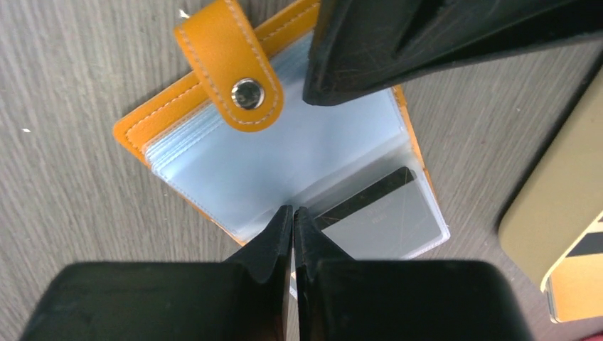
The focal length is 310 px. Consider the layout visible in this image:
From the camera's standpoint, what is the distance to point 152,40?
10.2cm

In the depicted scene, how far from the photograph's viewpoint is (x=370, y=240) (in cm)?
17.0

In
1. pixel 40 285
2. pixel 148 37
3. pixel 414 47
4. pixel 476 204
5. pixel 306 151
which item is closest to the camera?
pixel 414 47

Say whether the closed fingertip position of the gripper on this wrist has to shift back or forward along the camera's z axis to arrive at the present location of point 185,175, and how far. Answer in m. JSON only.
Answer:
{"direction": "back", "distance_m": 0.027}

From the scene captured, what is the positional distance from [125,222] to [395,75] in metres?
0.131

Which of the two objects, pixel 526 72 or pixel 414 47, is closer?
pixel 414 47

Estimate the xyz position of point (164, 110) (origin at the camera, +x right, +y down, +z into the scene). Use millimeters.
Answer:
(-48, -23, 110)

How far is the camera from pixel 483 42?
7.7 cm

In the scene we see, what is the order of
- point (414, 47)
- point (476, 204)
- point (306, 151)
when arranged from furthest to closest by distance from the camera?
point (476, 204) → point (306, 151) → point (414, 47)

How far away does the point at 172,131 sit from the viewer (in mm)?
113

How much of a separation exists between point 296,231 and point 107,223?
0.302 ft

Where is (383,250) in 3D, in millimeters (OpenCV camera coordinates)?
(49, 43, 175)

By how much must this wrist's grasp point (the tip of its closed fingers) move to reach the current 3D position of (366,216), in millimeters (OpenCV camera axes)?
(39, 4, 10)

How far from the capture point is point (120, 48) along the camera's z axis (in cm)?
10.1

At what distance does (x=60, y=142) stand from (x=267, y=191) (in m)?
0.082

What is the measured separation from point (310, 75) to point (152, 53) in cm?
5.5

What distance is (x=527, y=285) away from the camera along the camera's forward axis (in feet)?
0.903

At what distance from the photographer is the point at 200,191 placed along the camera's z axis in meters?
0.128

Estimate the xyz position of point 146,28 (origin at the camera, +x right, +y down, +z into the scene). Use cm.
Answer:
(-4.9, -4.8, 9.9)

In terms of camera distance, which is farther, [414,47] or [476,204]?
[476,204]

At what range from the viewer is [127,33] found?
99 millimetres

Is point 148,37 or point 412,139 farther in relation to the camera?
point 412,139

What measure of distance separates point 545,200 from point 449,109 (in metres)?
0.083

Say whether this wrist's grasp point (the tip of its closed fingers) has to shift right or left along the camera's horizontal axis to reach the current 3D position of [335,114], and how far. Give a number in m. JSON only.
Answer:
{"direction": "right", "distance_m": 0.018}

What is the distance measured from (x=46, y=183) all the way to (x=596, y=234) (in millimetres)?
289

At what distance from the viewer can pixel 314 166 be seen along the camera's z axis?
13.7 centimetres

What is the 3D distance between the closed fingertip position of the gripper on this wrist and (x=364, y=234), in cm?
4.5
